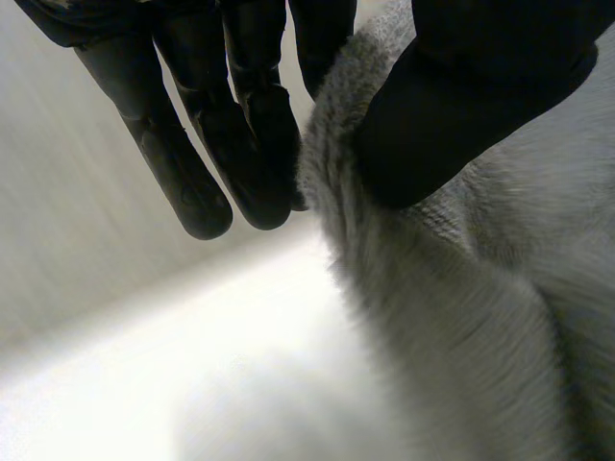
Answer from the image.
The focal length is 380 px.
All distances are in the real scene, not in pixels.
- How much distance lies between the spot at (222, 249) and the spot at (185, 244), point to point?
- Approximately 2.6 inches.
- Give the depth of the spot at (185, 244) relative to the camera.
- Approximately 23.0 inches.
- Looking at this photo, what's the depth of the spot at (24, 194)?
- Approximately 18.7 inches.
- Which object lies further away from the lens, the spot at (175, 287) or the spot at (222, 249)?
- The spot at (222, 249).
